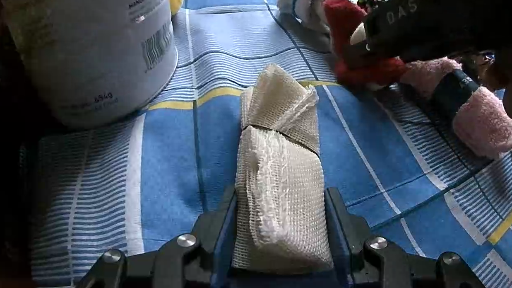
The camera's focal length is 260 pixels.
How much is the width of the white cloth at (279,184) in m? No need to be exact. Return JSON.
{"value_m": 0.04}
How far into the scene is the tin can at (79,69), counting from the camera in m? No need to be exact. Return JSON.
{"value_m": 0.11}
